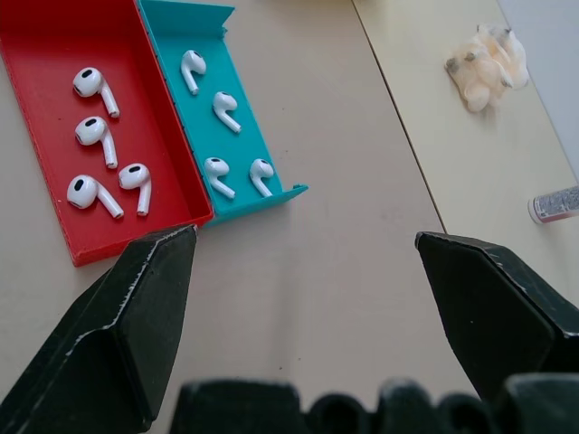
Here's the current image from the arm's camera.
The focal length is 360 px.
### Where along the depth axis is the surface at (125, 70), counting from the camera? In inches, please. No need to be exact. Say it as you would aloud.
nine inches

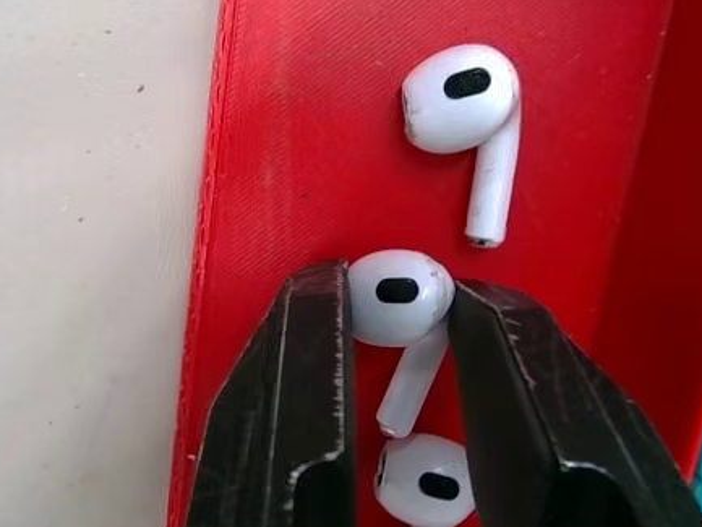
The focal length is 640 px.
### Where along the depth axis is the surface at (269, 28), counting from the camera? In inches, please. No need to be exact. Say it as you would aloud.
four inches

